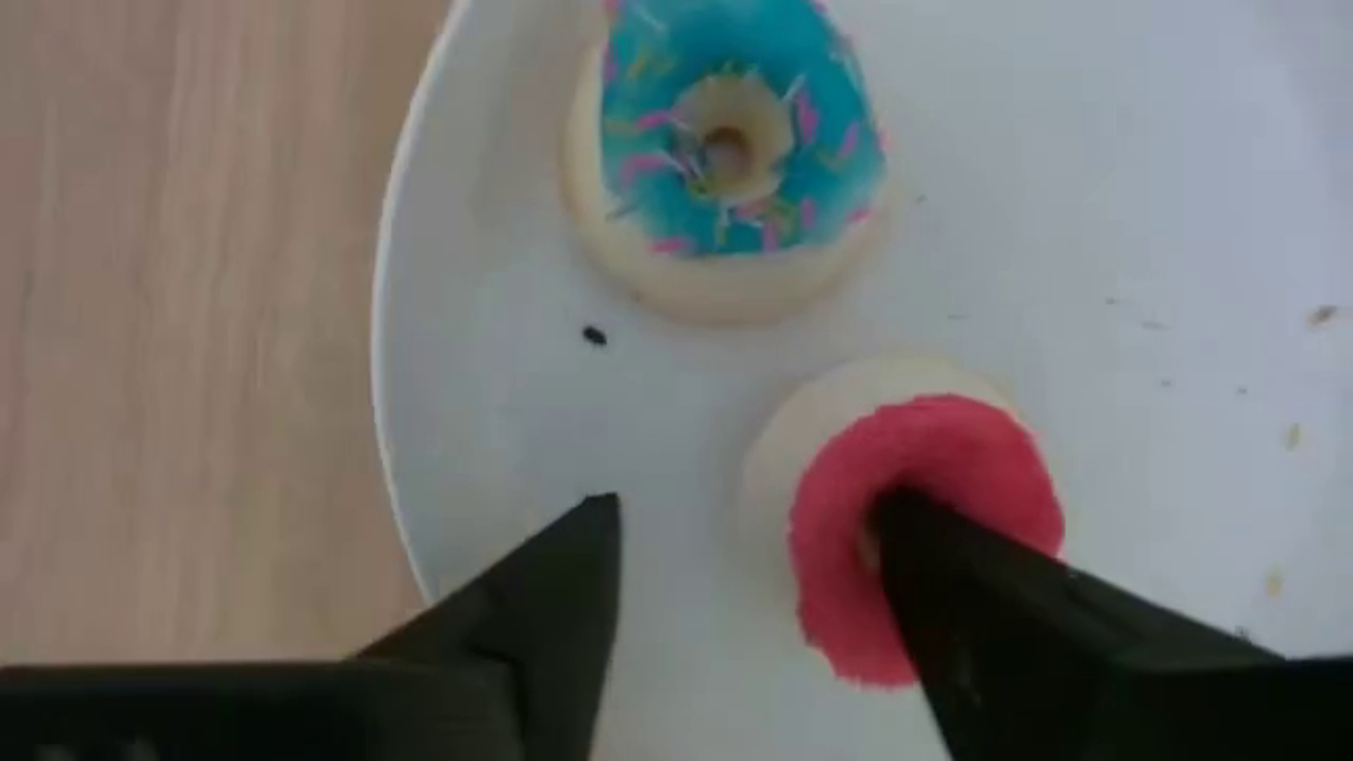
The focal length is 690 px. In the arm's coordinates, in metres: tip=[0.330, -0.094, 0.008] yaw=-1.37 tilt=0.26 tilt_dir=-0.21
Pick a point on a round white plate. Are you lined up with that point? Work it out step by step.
Round white plate: pixel (1184, 235)
Spot straight below the gripper: (742, 501)
Error right in the image ≈ 0.074 m
Error up in the image ≈ 0.043 m
Image right, in the arm's axes = (cos(yaw), sin(yaw)) = (cos(-1.37), sin(-1.37)) = (0.199, -0.980)
Image up, in the arm's axes = (-sin(yaw), cos(yaw)) = (0.980, 0.199)
Move = error right × image right + error up × image up = 0.074 × (0.199, -0.980) + 0.043 × (0.980, 0.199) = (0.057, -0.064) m
Target = tip + move = (0.330, -0.094) + (0.057, -0.064) = (0.387, -0.158) m
Length of the move = √(0.057² + (-0.064)²) = 0.086 m
Lined up (within 0.02 m)? 0.086 ≥ 0.02, so no
